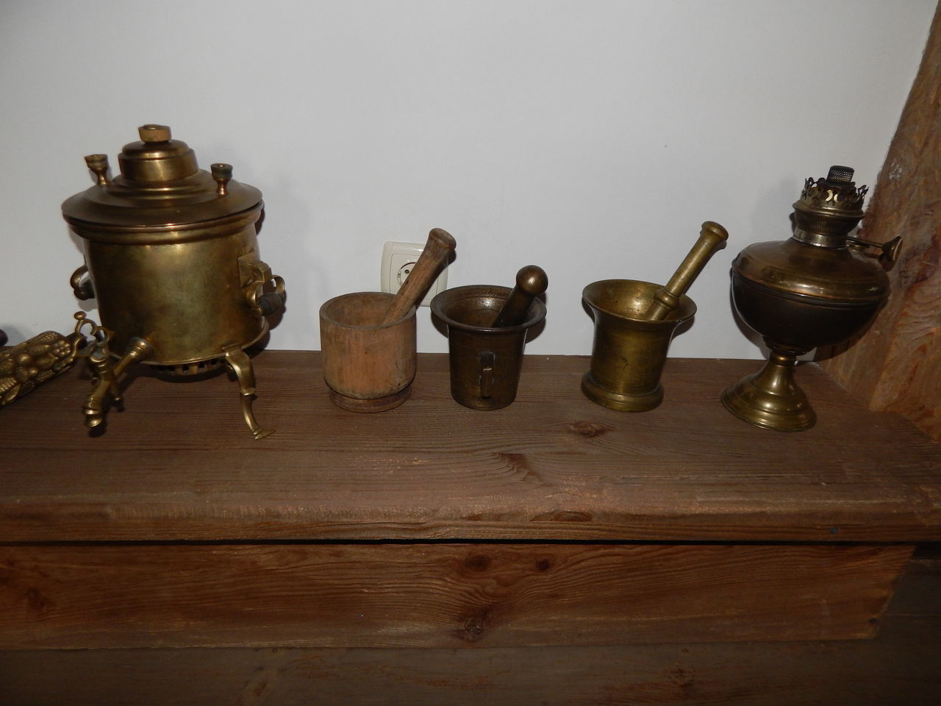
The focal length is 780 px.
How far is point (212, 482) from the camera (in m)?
0.757
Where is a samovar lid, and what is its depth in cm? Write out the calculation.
Pixel: (158, 188)
Endpoints: (62, 204), (256, 188)
Size in the image = √((256 - 62)² + (204 - 188)²) = 195 px
Physical size ≈ 19.3 cm
Depth = focal length · physical size / size in the image = 780 · 19.3 / 195 = 77.2 cm
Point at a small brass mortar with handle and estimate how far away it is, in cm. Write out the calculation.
Pixel: (640, 329)
Endpoints: (597, 402), (706, 221)
Size in the image = √((706 - 597)² + (402 - 221)²) = 211 px
Physical size ≈ 24.0 cm
Depth = focal length · physical size / size in the image = 780 · 24.0 / 211 = 88.7 cm
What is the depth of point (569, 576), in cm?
81.5
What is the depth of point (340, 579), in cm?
79.9
